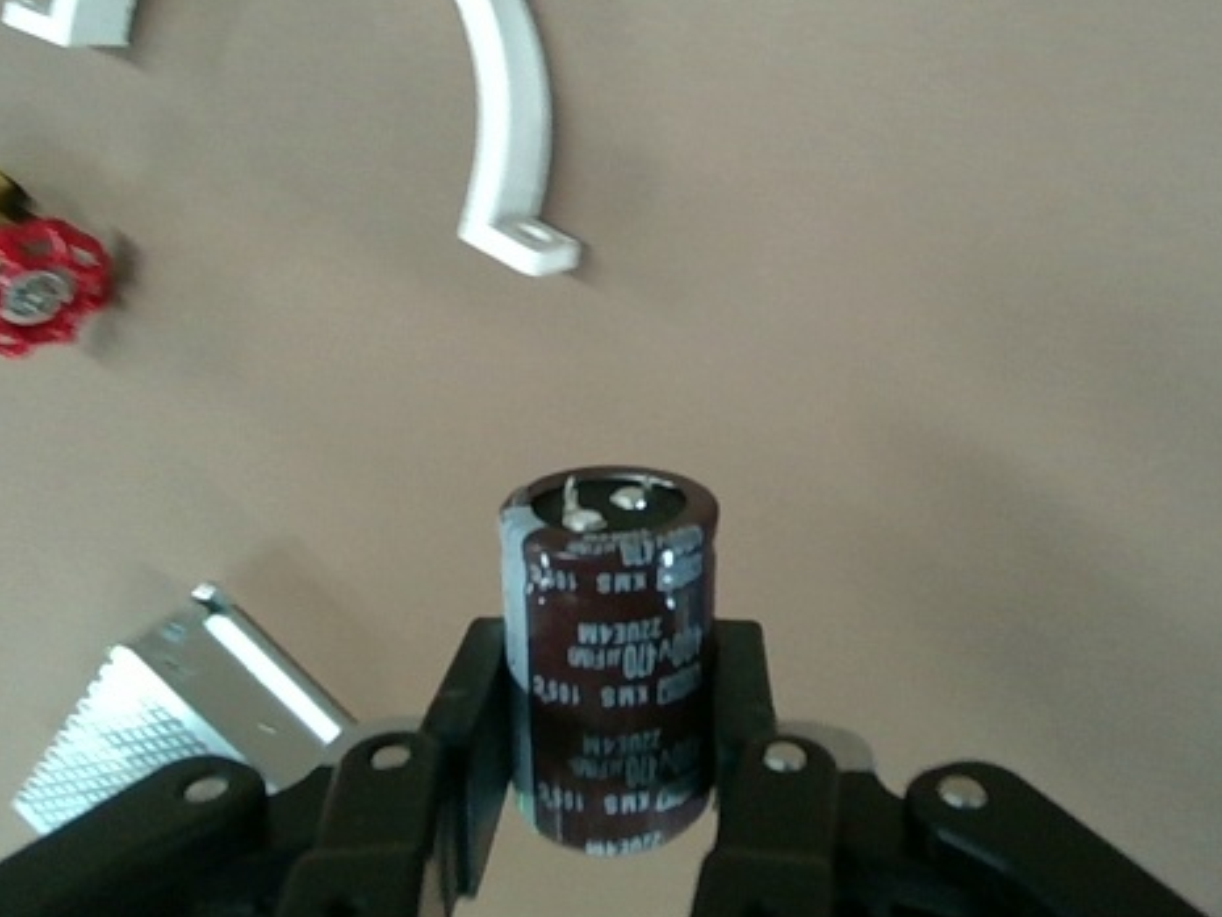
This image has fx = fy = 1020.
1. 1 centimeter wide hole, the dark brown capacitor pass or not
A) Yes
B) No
B) No
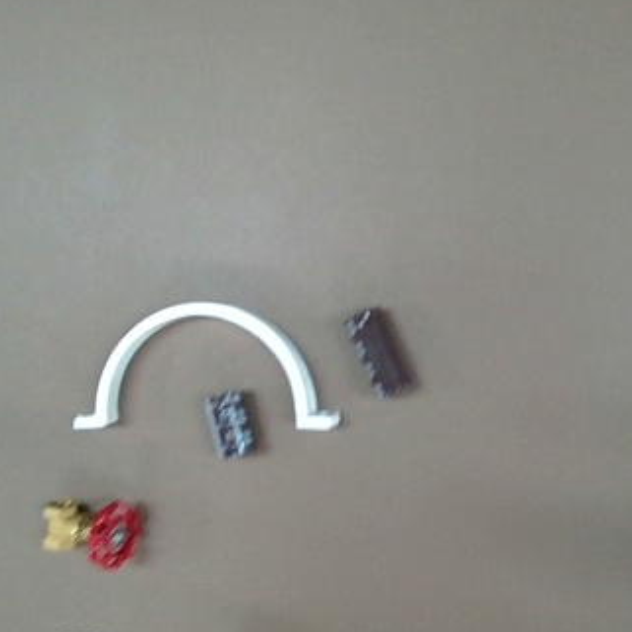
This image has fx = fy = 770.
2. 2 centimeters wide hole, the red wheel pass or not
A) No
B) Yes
A) No
